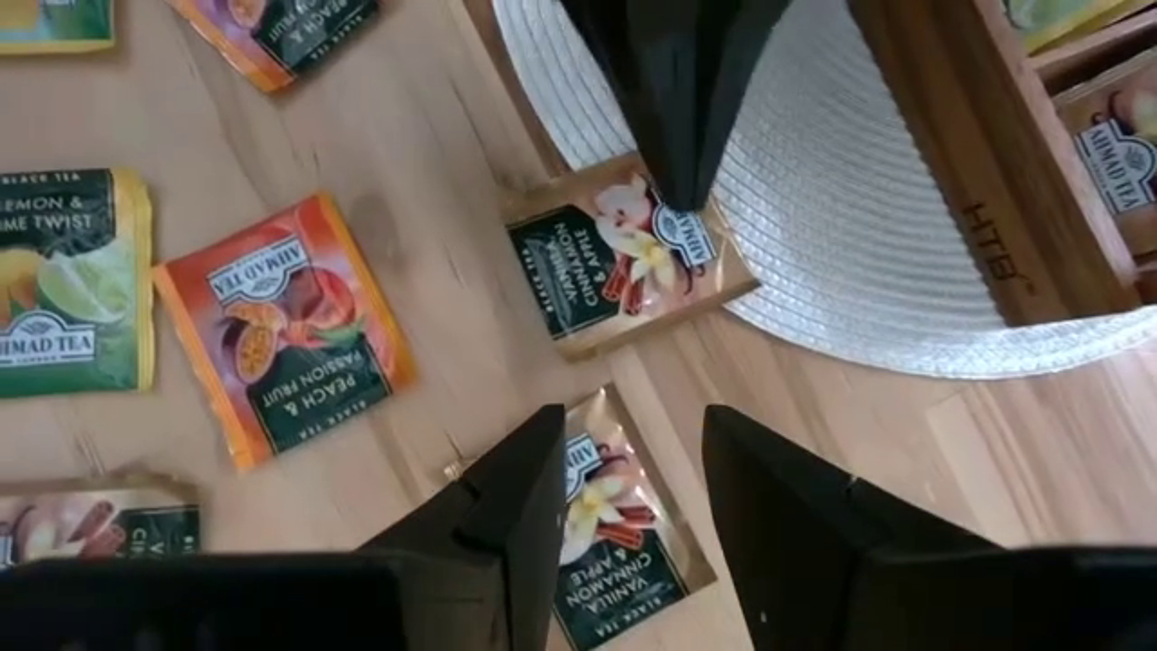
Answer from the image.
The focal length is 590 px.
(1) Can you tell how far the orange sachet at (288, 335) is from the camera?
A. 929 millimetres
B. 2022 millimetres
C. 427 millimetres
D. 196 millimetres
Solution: D.
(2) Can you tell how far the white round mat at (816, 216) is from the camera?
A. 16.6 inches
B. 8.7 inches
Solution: B.
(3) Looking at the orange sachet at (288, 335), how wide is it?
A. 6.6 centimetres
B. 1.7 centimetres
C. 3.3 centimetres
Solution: A.
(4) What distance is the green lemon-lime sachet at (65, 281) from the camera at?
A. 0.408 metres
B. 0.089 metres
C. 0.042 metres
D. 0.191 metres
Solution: D.
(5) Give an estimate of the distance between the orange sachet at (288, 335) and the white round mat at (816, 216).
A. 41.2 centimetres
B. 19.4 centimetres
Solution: B.
